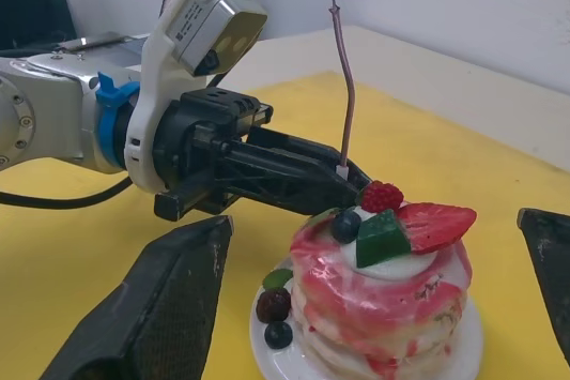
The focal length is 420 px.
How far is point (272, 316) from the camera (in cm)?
22.0
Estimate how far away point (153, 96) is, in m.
0.20
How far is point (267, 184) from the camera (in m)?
0.21
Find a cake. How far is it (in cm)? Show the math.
Position in the image: (381, 267)
Opposite edges: (293, 269), (460, 317)
Size in pixels = √((460 − 293)² + (317 − 269)²) = 174 px
Actual size ≈ 7.9 cm
Distance from the camera = focal length × actual size / size in pixels = 420 × 7.9 / 174 = 19.1 cm
